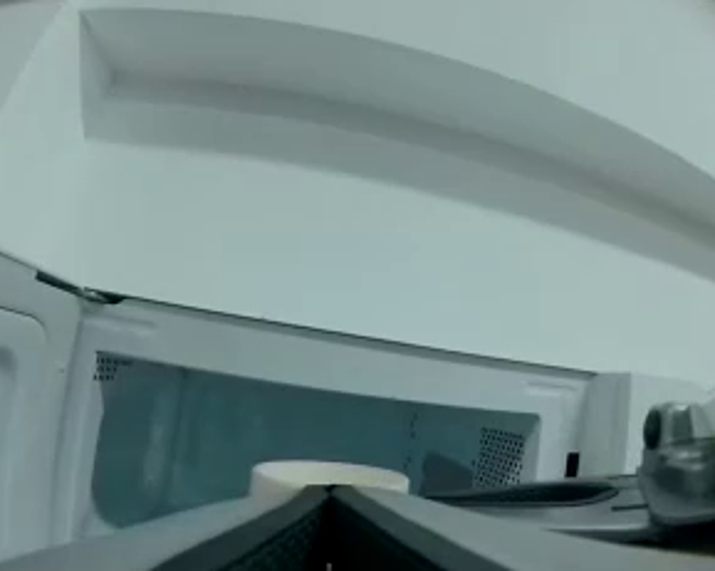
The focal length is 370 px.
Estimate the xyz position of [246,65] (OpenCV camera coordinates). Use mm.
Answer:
(-189, -386, 583)

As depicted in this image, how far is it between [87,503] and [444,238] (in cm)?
60.1

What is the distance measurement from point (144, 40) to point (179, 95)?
0.380ft

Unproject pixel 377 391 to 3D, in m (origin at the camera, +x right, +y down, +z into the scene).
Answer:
(0.012, 0.062, 0.213)

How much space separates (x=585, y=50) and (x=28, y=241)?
104.6 cm

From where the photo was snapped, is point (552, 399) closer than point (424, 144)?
Yes

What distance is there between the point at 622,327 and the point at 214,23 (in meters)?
0.927

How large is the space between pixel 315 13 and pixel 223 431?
0.619 metres

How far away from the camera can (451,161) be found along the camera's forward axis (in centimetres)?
67.9

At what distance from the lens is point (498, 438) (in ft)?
0.876

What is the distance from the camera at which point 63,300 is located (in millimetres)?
156

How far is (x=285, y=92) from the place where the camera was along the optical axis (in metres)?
0.645

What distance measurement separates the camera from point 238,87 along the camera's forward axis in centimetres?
63.1

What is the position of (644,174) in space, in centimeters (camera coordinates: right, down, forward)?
(62.4, -24.7, 69.4)

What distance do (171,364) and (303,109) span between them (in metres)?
0.582

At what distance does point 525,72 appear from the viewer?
1.825 feet

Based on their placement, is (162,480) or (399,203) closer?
(162,480)

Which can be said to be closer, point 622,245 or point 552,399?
point 552,399

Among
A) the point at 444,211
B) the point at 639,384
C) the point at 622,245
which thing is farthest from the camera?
the point at 622,245

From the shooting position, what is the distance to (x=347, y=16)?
51.3 centimetres

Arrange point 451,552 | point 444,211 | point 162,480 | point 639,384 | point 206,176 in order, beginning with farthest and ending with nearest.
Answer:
point 444,211
point 206,176
point 162,480
point 639,384
point 451,552

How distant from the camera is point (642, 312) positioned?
700 millimetres

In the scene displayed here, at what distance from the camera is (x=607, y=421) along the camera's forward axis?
0.219m
